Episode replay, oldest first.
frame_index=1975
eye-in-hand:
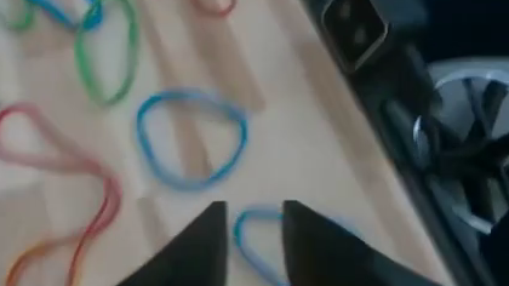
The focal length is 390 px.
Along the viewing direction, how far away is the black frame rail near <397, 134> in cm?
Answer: 24.2 cm
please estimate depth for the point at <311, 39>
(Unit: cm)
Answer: 25.8 cm
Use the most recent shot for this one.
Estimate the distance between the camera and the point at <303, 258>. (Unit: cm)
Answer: 8.5 cm
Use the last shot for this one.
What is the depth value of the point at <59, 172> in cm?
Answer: 19.8 cm
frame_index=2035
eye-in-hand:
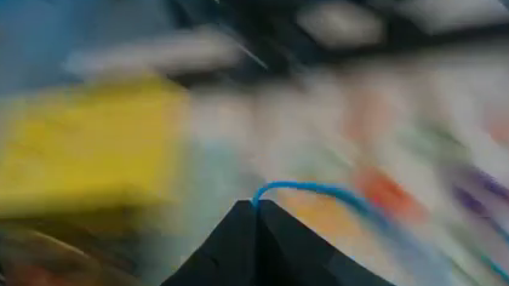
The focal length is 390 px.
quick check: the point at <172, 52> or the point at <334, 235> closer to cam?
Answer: the point at <334, 235>
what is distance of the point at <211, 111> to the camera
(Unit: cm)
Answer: 59.9 cm
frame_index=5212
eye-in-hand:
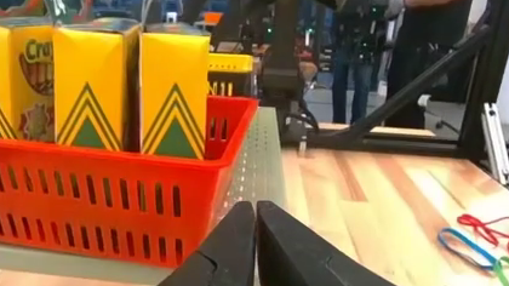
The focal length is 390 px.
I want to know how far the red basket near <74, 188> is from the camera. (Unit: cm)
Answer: 15.4 cm
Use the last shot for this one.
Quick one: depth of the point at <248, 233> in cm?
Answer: 8.3 cm
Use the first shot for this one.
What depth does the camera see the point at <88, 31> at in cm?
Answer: 23.1 cm
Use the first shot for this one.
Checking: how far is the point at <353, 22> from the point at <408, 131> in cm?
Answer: 7.3 cm
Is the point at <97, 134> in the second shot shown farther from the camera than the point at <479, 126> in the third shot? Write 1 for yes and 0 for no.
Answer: 0
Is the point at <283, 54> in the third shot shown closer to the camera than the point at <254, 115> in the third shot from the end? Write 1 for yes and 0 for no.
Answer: 0
